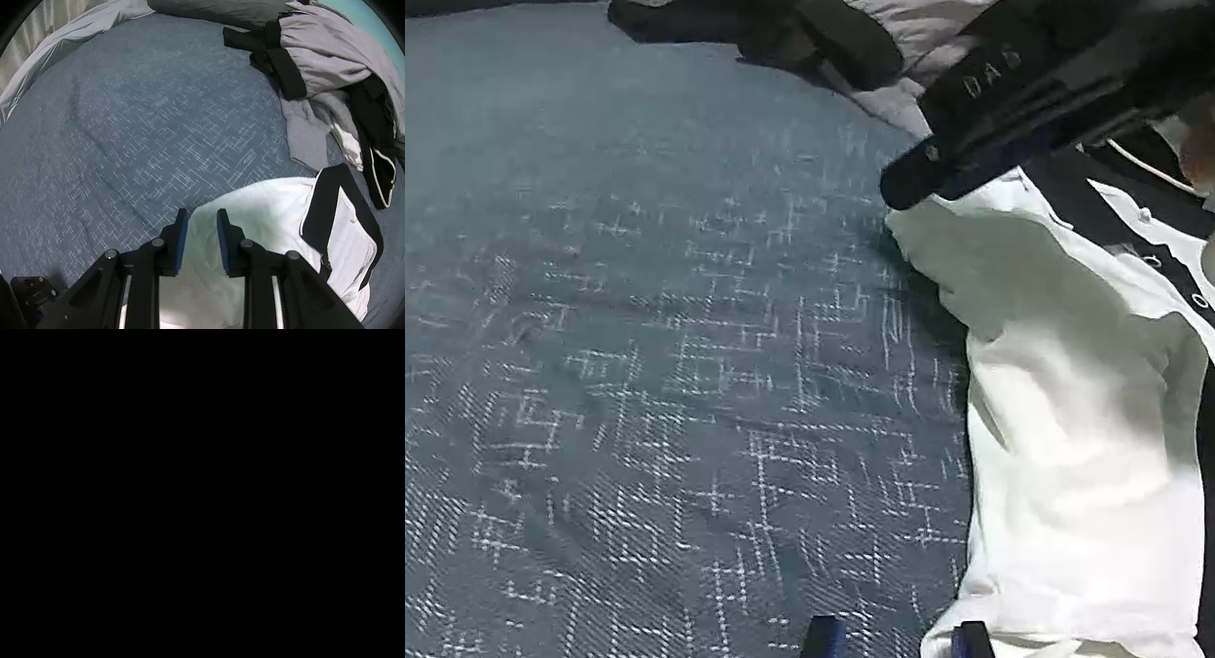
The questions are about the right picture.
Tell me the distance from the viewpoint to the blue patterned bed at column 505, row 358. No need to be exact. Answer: It's about 0.17 m away.
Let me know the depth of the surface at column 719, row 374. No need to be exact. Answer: 0.18 m, roughly.
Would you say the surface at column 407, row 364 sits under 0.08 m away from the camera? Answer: no
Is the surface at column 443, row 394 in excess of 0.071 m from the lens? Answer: yes
